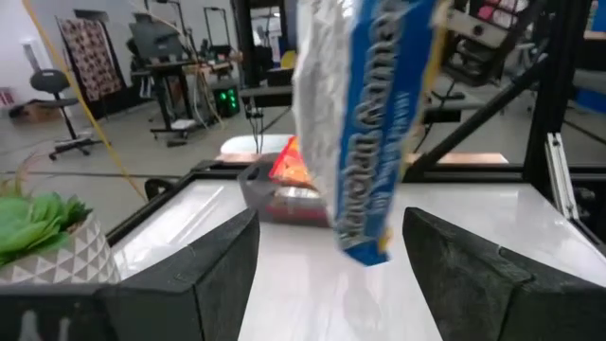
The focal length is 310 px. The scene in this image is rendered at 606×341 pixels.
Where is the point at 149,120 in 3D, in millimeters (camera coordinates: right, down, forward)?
(-2541, -856, 4958)

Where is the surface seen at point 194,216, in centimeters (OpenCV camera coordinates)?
(-21.0, 8.2, 58.1)

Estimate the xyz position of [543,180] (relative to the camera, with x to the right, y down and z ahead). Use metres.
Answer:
(0.436, 0.013, 0.555)

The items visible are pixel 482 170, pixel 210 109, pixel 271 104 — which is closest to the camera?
pixel 482 170

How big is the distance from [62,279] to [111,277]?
60 mm

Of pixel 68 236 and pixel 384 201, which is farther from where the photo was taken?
pixel 68 236

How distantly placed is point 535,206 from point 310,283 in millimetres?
413

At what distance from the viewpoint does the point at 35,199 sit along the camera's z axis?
1.040ft

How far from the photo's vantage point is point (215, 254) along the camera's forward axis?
72mm

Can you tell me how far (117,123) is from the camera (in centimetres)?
511.1

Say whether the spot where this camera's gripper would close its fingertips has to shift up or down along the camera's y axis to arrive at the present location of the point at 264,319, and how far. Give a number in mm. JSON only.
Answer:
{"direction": "down", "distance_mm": 150}

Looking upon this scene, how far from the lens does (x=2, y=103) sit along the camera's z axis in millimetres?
4630

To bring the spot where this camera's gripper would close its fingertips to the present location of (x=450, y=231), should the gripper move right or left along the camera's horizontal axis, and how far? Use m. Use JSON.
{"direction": "right", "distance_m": 0.029}

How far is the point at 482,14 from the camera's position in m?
0.184

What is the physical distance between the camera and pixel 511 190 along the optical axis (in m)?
0.567

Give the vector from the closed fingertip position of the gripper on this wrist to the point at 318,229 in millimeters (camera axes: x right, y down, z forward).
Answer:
(12, 74, 399)

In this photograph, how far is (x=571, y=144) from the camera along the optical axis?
273.1 cm

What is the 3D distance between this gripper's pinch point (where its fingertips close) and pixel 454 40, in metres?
0.162

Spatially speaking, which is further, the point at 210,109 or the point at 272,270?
the point at 210,109

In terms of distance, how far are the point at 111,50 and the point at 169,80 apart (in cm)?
179.8

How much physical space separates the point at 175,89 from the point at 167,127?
67.2 cm

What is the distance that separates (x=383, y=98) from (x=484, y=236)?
0.457 m

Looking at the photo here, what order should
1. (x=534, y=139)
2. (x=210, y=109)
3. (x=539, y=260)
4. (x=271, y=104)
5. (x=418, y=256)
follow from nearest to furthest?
(x=418, y=256) → (x=539, y=260) → (x=534, y=139) → (x=271, y=104) → (x=210, y=109)

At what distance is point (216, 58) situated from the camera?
16.566 ft

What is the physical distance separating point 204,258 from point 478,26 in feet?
0.663

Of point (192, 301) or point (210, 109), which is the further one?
point (210, 109)

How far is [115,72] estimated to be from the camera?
5306mm
